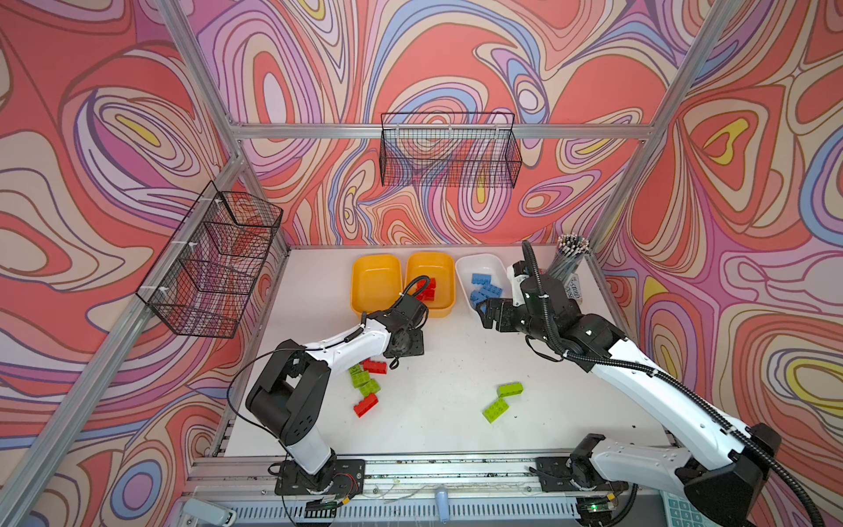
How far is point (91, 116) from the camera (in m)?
0.550
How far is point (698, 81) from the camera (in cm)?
80.9
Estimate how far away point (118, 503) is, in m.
0.578
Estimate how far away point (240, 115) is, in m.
0.903
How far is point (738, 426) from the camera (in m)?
0.410
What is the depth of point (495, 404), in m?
0.848
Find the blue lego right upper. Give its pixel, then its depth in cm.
(477, 278), 110.9 cm
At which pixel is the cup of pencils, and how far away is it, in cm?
(572, 247), 96.6 cm
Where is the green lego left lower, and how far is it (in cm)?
(372, 387), 86.6 cm
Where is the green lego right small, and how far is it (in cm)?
(515, 388), 86.9 cm
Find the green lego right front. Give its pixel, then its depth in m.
(493, 414), 0.830 m
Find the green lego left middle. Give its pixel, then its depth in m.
(358, 380), 0.882 m
